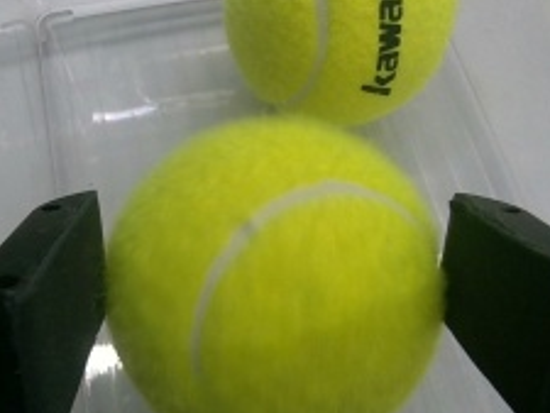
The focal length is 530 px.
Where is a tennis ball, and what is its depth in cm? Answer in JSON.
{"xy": [338, 45], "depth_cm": 13.5}
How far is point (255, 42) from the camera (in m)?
0.146
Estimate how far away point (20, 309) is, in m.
0.071
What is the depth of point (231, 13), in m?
0.151
